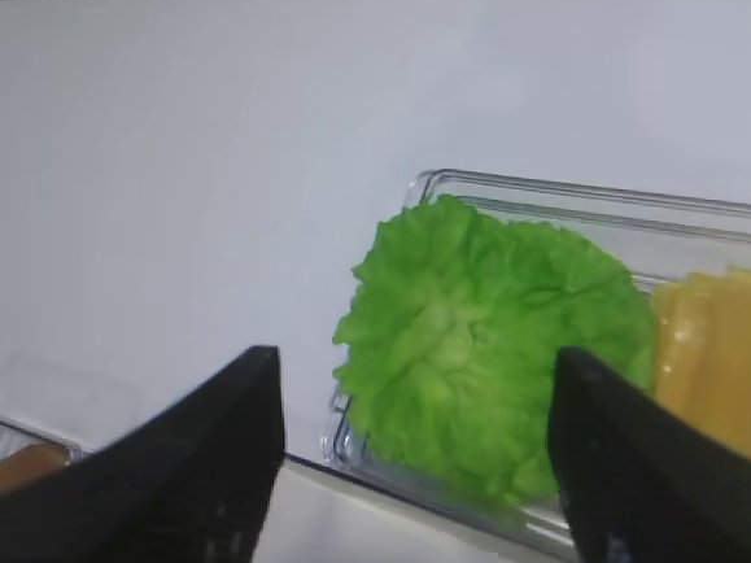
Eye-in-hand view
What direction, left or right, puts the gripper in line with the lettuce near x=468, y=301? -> Right.
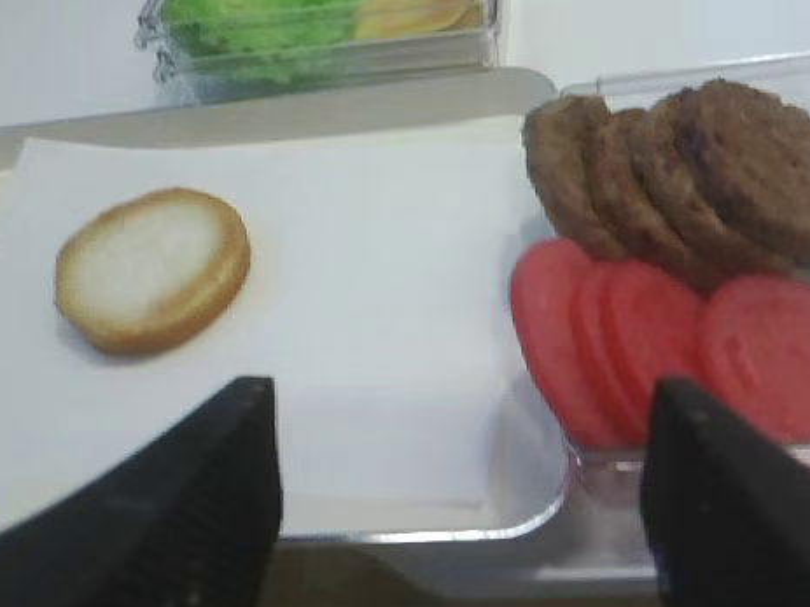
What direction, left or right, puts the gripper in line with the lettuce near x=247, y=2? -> Left.
